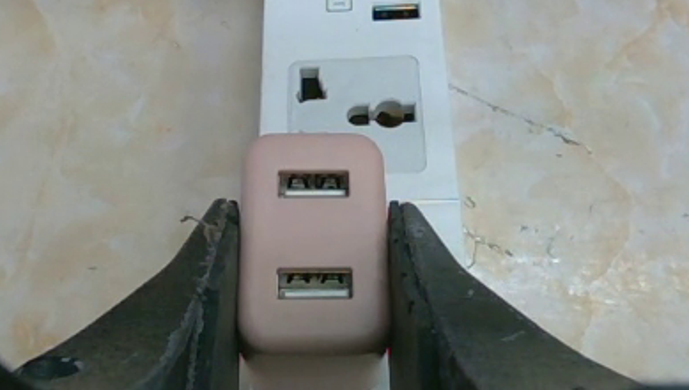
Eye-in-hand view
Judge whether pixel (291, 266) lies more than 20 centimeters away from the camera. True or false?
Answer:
False.
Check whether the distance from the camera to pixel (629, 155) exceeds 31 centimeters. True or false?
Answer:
False.
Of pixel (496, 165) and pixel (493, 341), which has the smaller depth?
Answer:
pixel (493, 341)
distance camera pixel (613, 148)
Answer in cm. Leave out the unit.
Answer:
22.0
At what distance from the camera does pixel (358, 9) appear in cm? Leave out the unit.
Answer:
20.6
